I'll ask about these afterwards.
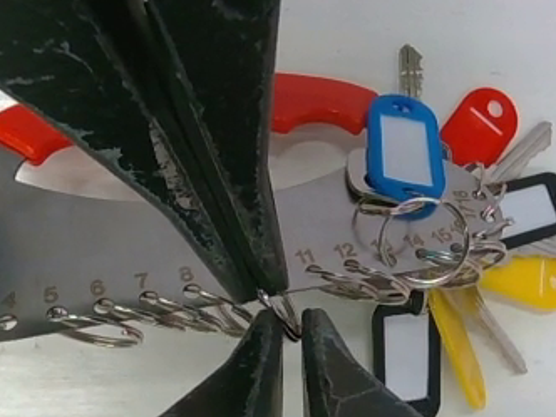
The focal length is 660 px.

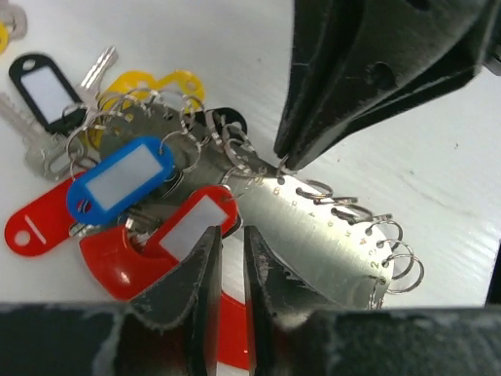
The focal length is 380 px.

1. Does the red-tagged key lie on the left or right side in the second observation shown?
left
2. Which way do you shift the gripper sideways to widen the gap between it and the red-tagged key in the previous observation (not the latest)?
left
